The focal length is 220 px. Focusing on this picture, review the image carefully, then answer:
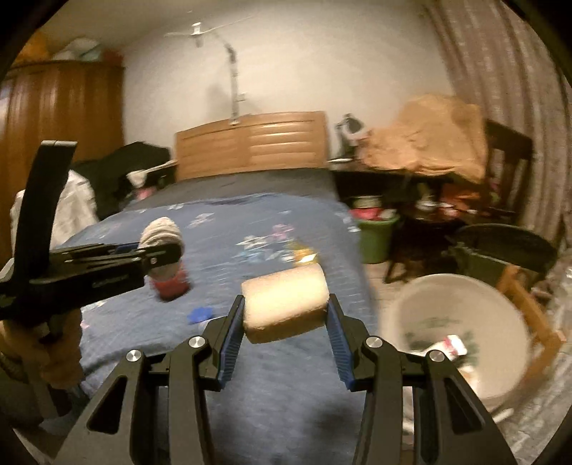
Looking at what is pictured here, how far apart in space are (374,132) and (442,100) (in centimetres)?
66.2

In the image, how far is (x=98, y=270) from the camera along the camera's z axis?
87mm

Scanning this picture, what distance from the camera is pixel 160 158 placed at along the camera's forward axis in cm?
189.4

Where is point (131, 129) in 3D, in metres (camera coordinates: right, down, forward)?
(-1.876, -1.388, 1.906)

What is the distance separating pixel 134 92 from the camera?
1.683 m

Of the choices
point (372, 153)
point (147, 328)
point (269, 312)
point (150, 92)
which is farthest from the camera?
point (150, 92)

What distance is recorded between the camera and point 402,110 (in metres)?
1.490

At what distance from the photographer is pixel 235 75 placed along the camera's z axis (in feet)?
5.292

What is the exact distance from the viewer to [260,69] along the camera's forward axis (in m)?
1.581

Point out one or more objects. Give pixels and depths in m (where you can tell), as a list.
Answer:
- bucket (400, 315)
- sock (161, 233): 0.184 m

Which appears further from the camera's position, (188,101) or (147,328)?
(188,101)

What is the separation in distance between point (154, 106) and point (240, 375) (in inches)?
106.86

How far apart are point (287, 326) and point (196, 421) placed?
8.1 centimetres

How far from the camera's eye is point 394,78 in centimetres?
142.4

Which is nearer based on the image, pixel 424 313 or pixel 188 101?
pixel 424 313

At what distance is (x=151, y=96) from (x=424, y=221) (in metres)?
2.822

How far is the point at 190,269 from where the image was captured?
0.470 metres

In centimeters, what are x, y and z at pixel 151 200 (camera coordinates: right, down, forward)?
(-101.3, -32.7, 140.8)
